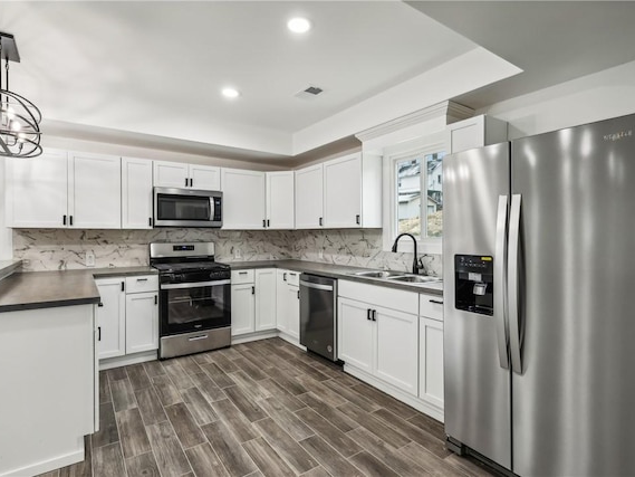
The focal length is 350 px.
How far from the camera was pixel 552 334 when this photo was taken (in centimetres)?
167

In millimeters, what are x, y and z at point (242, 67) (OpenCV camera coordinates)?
(-585, -1329, 2686)

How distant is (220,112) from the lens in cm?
366

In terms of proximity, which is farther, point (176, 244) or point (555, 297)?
point (176, 244)

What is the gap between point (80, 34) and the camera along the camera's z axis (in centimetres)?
217

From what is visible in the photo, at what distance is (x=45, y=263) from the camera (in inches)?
137

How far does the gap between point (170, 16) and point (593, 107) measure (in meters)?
2.68

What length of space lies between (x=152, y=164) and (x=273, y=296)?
6.78 ft

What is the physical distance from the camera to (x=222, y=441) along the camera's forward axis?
218 cm

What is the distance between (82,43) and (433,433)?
3.48 metres

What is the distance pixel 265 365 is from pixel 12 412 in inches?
78.6

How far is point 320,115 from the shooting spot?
3.83 meters

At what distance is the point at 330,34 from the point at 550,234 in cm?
174

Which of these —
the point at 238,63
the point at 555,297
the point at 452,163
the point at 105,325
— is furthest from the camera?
the point at 105,325

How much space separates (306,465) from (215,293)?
2.25 meters

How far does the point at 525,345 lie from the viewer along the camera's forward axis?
1.76 metres

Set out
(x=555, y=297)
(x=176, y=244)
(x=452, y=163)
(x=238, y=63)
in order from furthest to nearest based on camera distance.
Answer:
(x=176, y=244), (x=238, y=63), (x=452, y=163), (x=555, y=297)

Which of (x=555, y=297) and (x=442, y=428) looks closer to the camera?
(x=555, y=297)

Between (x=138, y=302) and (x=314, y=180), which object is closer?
(x=138, y=302)

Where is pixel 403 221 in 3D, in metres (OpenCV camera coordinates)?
(0.87, -0.17, 3.59)

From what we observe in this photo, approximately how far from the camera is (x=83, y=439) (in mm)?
1996

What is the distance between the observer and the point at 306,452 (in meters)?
2.09

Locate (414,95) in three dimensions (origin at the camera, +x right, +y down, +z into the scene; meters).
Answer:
(0.80, -1.19, 2.91)
